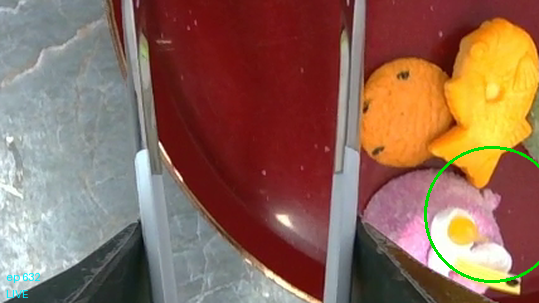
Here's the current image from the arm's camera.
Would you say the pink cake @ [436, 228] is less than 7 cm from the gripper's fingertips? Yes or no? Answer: No
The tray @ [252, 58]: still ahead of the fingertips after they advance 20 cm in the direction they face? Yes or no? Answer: No
